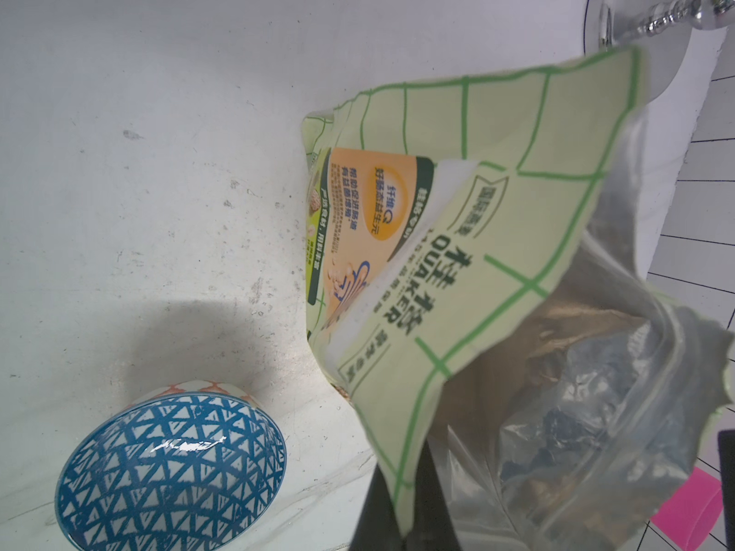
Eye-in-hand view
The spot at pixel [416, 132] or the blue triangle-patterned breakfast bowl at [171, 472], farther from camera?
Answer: The blue triangle-patterned breakfast bowl at [171, 472].
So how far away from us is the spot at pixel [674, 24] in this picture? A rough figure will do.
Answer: 0.27 m.
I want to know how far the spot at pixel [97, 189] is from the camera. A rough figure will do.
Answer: 0.20 m.
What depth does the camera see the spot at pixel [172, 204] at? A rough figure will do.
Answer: 0.21 m.
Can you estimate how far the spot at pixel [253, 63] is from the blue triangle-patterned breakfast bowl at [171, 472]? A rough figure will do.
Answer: 0.27 m.
